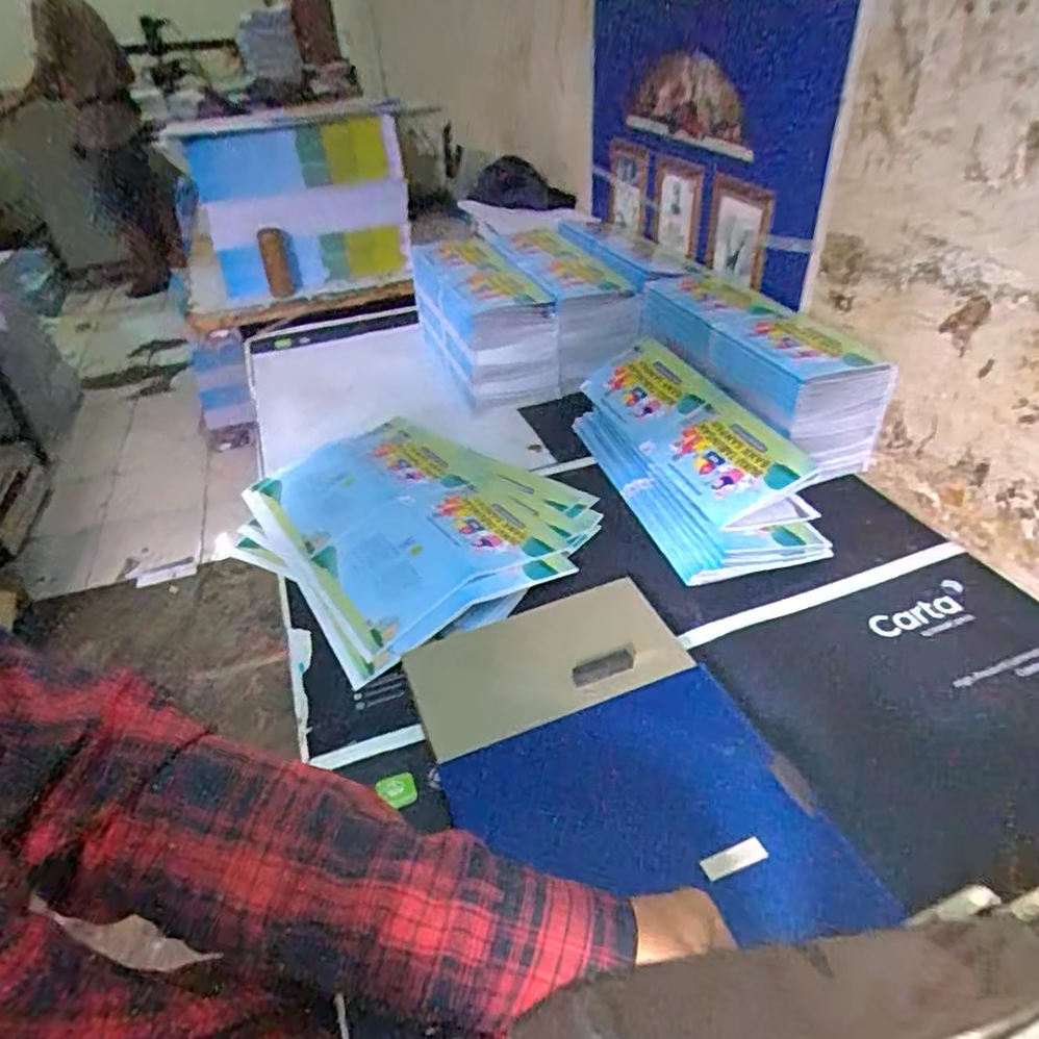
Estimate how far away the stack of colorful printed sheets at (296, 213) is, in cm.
116.8
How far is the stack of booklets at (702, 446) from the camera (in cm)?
74.1
